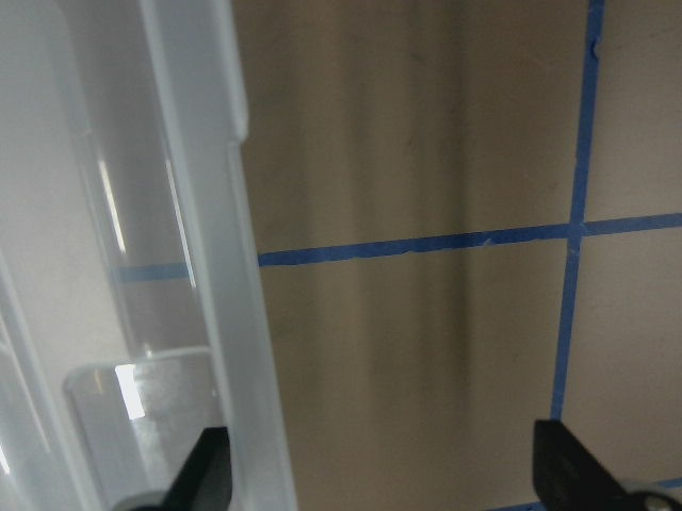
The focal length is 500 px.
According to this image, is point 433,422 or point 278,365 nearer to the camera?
point 278,365

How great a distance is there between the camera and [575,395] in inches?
14.77

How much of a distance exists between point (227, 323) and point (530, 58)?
0.804 ft

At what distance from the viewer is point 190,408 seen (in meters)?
0.338

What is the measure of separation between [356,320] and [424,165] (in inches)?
4.37

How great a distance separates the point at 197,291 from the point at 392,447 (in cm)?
18.7

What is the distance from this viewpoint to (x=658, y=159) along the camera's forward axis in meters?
0.319

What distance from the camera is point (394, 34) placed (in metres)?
0.276

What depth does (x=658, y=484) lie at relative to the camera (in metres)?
0.418

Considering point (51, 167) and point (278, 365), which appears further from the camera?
point (278, 365)

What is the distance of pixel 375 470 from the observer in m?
0.376

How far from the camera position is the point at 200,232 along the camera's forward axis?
299mm

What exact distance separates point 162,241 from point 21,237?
7.8 centimetres

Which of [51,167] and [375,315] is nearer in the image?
[51,167]

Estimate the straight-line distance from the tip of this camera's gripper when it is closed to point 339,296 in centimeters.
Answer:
16.8

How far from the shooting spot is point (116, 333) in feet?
1.028

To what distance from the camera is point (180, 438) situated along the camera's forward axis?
0.345m

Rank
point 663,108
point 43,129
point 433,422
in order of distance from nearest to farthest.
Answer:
point 43,129, point 663,108, point 433,422

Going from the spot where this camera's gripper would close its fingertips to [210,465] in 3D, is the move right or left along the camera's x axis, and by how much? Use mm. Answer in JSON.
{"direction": "left", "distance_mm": 45}

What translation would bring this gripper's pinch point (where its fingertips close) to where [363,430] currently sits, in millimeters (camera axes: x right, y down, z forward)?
(3, 71, 203)

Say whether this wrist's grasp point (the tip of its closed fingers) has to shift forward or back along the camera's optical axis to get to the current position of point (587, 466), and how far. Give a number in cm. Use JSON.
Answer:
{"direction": "back", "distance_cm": 4.3}

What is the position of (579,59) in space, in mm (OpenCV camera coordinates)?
(139, -116, 292)

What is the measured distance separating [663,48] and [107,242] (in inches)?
13.86

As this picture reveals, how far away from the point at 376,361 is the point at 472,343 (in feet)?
0.226

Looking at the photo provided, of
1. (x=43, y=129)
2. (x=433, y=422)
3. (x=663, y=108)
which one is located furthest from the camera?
(x=433, y=422)

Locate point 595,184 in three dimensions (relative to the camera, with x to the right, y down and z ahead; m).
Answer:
(0.162, -0.046, 0.319)

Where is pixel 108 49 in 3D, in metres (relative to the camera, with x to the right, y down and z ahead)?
(-0.124, -0.109, 0.261)
